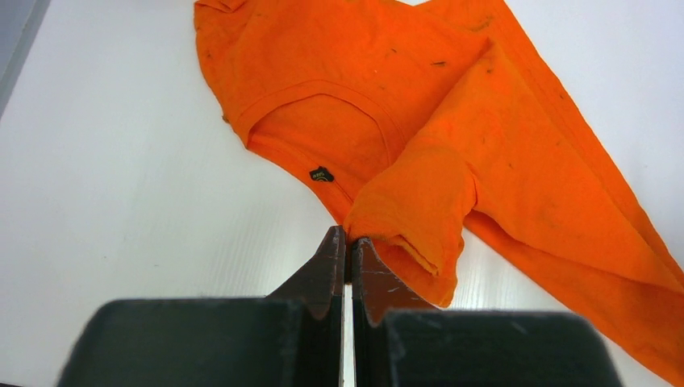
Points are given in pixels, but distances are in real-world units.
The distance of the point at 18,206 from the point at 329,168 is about 0.282 m.
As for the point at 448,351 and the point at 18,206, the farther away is the point at 18,206.
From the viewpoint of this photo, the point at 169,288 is 0.299 m away.
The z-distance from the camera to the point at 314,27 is 0.353 m.
